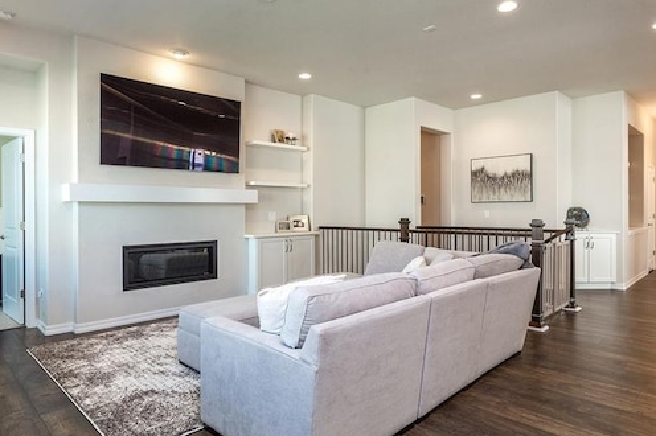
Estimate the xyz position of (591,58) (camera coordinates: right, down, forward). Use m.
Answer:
(3.13, -1.89, 4.95)

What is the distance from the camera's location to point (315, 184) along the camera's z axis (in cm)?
668

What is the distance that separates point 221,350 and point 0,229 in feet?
17.0

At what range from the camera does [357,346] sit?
1950 millimetres

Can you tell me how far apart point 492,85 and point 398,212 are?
2.36 m

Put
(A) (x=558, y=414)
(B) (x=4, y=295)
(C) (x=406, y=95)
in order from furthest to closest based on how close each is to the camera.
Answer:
(C) (x=406, y=95)
(B) (x=4, y=295)
(A) (x=558, y=414)

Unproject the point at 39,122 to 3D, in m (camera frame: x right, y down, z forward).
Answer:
(-3.11, -1.04, 4.57)

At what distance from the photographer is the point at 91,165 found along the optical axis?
448 centimetres

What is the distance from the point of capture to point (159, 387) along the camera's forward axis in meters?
3.02

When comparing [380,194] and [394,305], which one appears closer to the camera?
[394,305]

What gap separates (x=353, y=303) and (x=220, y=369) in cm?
80

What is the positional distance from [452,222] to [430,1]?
15.3 ft

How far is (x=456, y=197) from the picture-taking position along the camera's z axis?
24.9 feet

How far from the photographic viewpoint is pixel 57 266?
443cm

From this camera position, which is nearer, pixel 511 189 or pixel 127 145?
pixel 127 145

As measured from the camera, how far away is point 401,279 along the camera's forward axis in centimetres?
246

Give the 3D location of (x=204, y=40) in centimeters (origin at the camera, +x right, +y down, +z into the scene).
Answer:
(-130, -188, 443)

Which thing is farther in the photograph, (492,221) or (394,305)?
(492,221)

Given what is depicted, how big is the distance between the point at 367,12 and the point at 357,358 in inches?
121

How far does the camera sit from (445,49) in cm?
466

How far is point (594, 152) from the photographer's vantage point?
263 inches

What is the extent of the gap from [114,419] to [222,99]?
4.03m

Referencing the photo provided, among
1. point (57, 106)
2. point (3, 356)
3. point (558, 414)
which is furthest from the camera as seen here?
point (57, 106)
